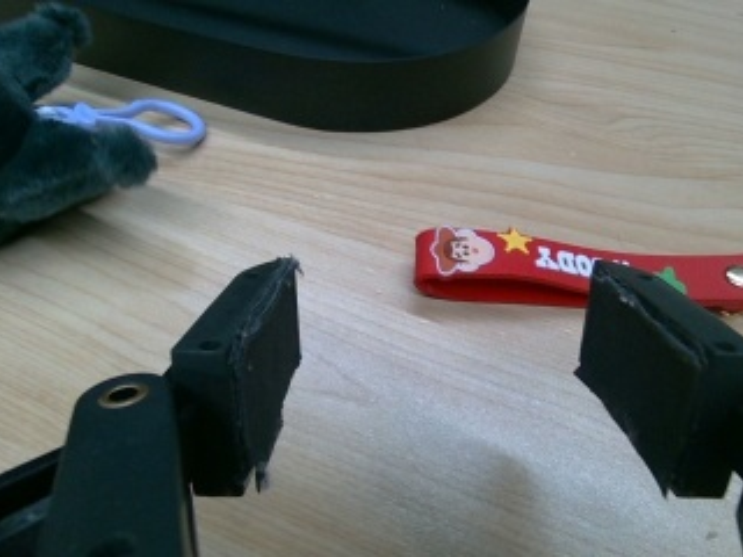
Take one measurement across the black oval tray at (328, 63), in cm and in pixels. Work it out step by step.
Physical size ≈ 18.0 cm
Edges: (91, 66), (511, 66)
Apparent size = 511 − 91 = 420 px
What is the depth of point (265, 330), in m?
0.08
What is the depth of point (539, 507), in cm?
11.5
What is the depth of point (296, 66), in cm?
18.0
